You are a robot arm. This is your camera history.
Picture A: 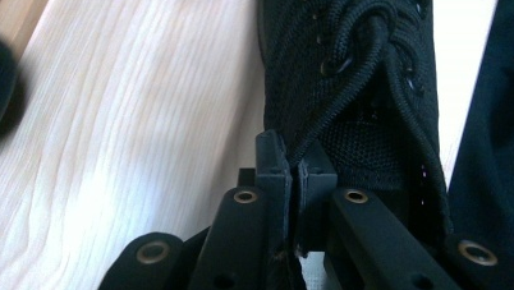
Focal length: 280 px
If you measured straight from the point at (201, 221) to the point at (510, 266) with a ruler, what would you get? Roughly 5.9 inches
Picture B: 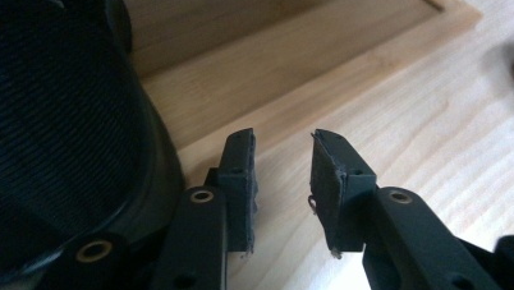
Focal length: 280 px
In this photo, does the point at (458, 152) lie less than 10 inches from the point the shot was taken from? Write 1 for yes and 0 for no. 1
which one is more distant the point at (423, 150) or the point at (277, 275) The point at (423, 150)
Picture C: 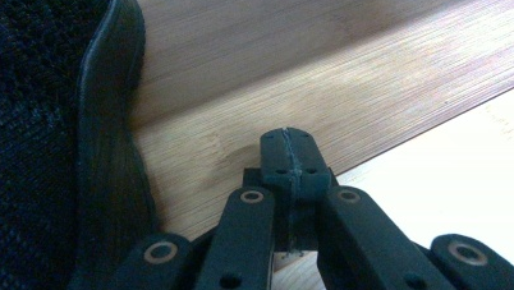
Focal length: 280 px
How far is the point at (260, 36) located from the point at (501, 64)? Roughly 4.8 inches
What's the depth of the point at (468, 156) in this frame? Roughly 4.6 inches
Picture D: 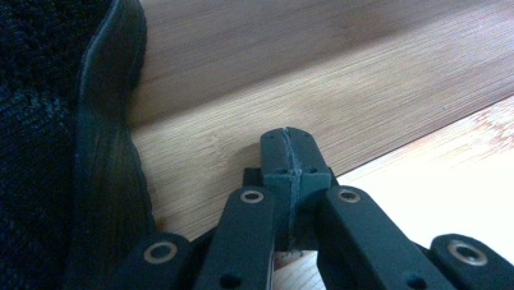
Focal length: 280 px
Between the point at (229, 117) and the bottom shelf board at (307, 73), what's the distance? Roughly 1.8 inches
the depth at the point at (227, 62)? Roughly 5.7 inches
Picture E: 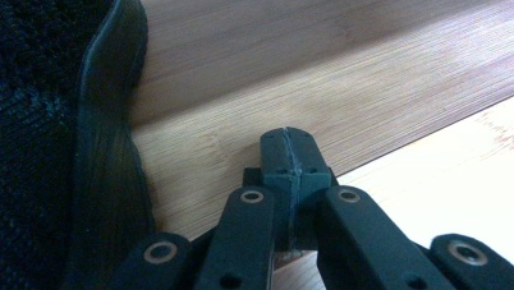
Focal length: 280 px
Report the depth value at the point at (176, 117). Roughly 5.1 inches
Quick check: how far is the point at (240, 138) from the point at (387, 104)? Roughly 2.8 inches
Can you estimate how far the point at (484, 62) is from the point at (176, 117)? Roughly 6.1 inches
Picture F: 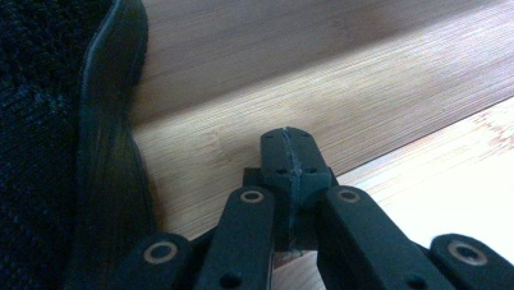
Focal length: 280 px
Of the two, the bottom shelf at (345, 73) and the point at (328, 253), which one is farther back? The bottom shelf at (345, 73)
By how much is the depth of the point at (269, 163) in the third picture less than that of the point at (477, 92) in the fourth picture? 1.9 inches
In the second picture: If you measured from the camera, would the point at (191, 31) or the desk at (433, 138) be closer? The desk at (433, 138)
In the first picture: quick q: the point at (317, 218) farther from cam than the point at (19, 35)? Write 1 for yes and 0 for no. 0
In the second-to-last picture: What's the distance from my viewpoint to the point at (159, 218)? Roughly 4.2 inches
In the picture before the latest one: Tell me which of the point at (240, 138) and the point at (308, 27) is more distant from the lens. The point at (308, 27)
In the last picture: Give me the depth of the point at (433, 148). Roughly 4.7 inches
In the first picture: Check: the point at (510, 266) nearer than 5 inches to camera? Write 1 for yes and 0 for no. 1
